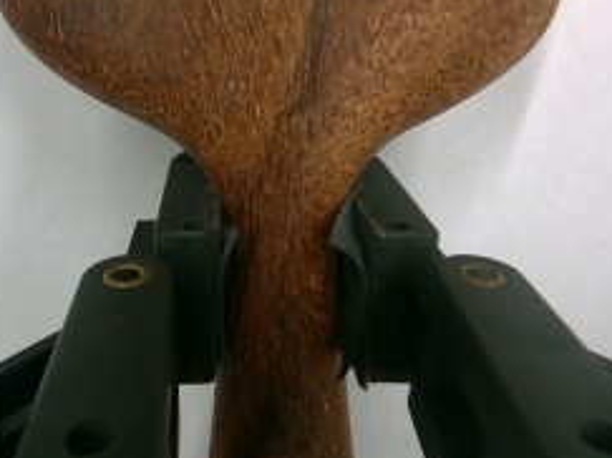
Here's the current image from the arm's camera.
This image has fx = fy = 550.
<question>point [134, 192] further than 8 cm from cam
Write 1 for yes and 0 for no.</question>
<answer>1</answer>
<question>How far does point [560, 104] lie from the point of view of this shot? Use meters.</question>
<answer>Point [560, 104] sits about 0.113 m away.</answer>
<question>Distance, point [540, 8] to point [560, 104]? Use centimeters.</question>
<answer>The distance is about 3.4 cm.</answer>
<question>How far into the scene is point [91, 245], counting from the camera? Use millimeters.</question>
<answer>It's about 108 mm away.</answer>
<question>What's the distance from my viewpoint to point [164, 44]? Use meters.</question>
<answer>0.079 m.</answer>
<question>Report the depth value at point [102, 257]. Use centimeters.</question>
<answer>The depth is 10.8 cm.</answer>
